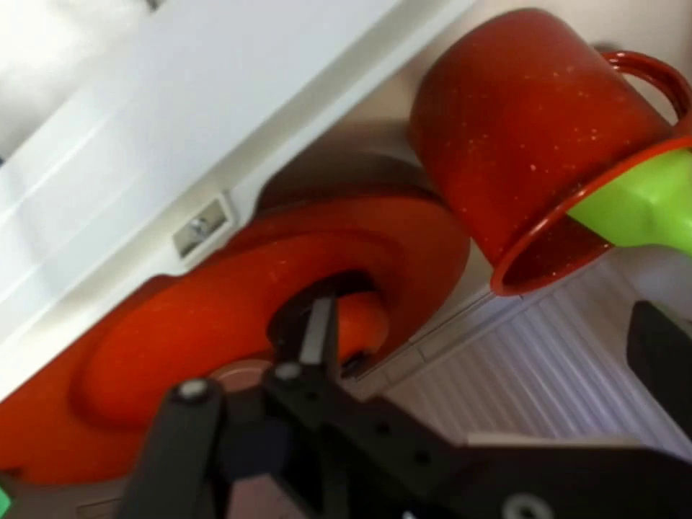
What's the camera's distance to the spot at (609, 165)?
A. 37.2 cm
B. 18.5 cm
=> B. 18.5 cm
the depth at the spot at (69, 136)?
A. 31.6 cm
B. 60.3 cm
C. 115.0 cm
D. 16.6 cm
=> D. 16.6 cm
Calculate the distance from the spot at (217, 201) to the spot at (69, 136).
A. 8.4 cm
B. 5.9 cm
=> B. 5.9 cm
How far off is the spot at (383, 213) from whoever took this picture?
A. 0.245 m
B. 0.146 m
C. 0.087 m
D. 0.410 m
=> A. 0.245 m
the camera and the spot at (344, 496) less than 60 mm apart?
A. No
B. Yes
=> A. No
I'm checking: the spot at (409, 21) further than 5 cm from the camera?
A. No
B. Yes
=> B. Yes
